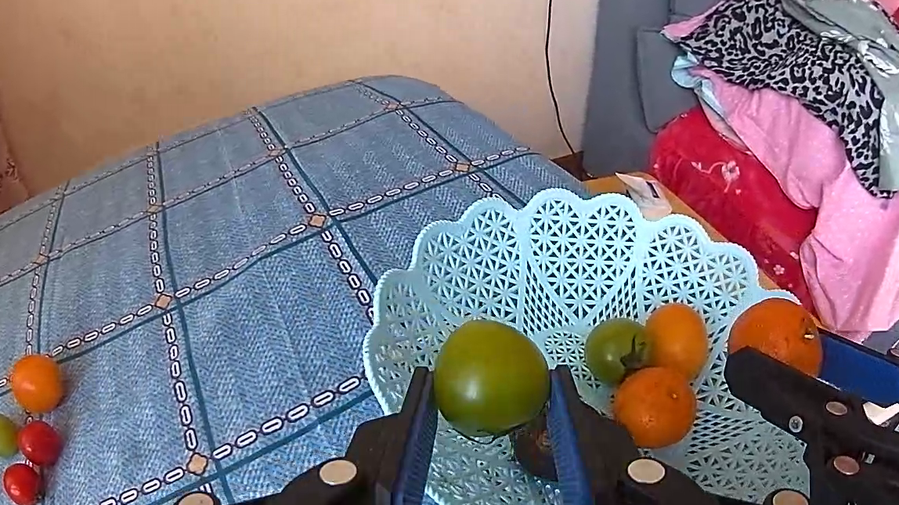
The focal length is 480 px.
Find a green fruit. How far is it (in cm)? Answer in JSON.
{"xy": [489, 371], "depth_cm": 11.0}
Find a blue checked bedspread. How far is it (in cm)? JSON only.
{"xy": [198, 283], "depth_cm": 28.7}
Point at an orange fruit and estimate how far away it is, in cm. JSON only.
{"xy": [655, 403], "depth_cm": 19.6}
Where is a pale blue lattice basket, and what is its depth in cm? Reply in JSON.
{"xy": [555, 265], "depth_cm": 27.9}
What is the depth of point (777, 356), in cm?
14.1
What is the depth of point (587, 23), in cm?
140.3
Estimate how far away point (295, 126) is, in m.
0.445
